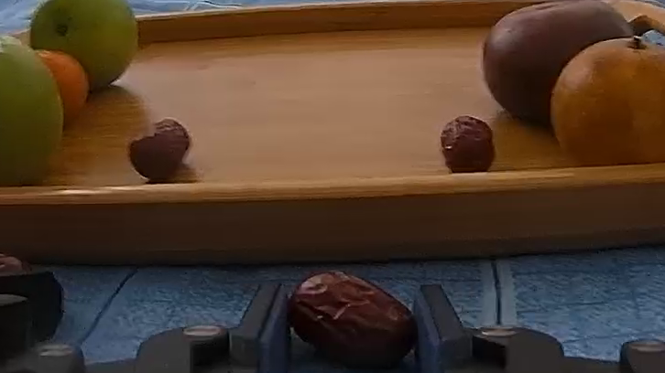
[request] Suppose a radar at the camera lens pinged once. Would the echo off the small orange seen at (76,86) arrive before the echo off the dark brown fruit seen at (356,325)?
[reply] no
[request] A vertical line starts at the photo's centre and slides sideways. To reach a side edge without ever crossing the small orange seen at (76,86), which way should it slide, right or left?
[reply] right
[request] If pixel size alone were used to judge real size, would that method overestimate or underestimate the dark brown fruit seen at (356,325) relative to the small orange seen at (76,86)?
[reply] overestimate
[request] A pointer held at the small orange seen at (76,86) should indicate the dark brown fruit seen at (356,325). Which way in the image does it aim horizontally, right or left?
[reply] right
